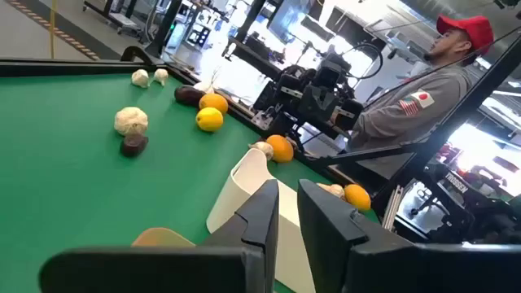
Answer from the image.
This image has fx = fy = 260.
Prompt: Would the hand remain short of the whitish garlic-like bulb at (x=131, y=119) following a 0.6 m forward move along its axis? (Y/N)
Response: N

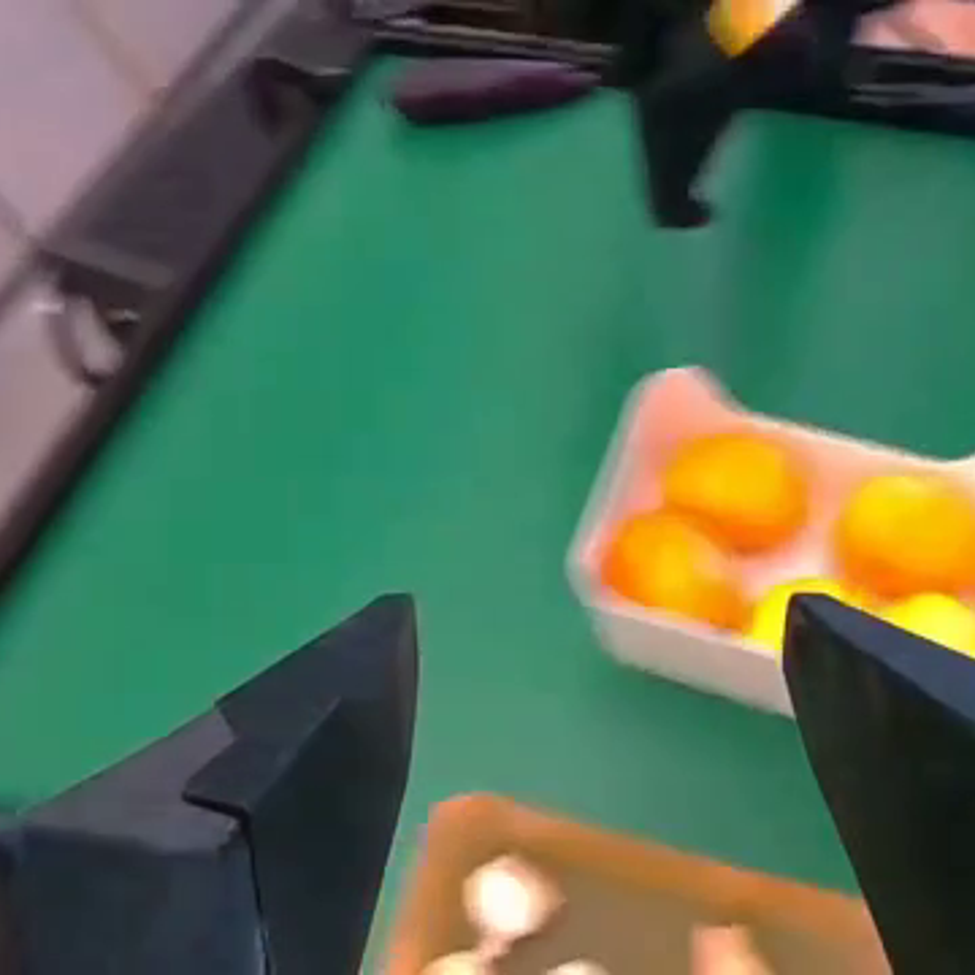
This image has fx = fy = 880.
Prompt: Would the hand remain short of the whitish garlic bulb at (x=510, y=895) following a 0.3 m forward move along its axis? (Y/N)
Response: N

